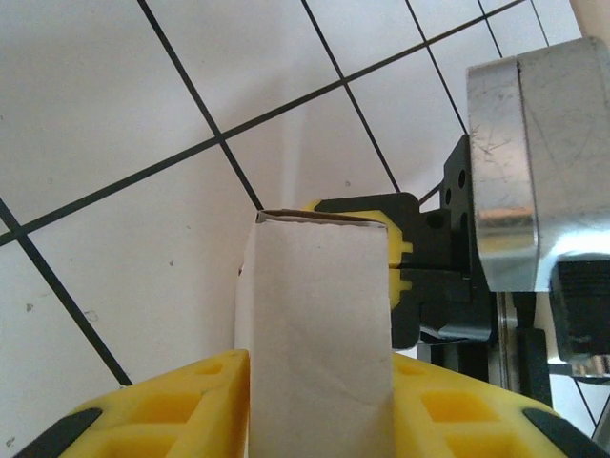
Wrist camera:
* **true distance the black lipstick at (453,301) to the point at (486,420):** Not in frame.
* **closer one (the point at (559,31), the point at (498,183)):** The point at (498,183).
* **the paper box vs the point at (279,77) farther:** The point at (279,77).
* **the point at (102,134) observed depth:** 171 mm.
